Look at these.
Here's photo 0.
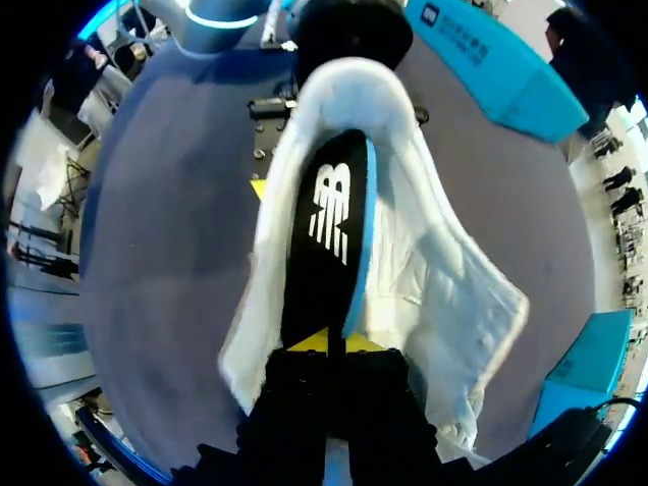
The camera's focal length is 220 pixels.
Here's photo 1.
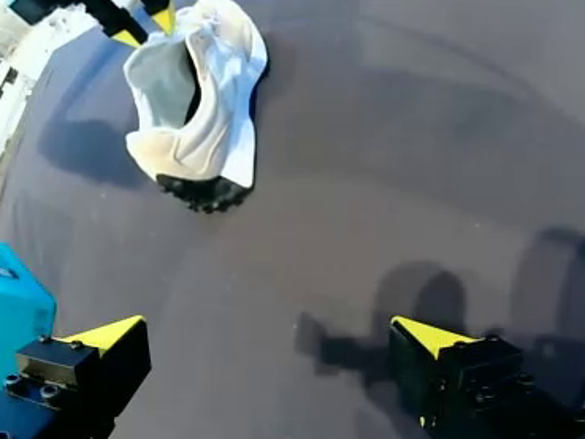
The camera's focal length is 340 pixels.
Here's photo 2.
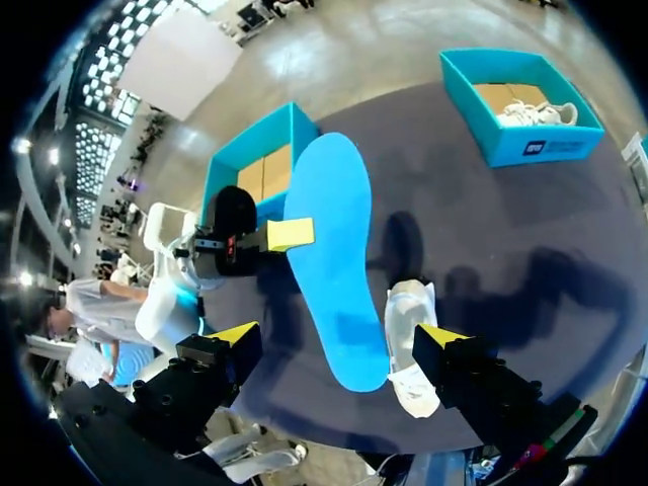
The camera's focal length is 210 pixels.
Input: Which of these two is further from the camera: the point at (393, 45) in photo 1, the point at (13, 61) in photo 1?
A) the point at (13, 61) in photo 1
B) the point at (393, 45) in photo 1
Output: A
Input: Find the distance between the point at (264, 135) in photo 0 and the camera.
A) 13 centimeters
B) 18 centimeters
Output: A
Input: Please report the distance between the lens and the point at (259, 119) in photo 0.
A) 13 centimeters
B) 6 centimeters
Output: A
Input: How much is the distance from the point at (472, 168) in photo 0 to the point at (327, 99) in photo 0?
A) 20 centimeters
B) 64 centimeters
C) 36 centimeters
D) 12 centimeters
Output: A
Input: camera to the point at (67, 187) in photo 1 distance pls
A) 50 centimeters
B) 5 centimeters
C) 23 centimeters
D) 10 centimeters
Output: A
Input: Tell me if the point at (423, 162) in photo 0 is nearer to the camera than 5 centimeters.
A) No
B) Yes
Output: A
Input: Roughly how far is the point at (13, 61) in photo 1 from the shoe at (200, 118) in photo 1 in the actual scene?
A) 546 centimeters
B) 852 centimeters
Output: A
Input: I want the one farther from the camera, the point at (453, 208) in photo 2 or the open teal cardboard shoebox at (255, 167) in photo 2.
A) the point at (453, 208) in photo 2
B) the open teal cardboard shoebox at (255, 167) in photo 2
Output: B
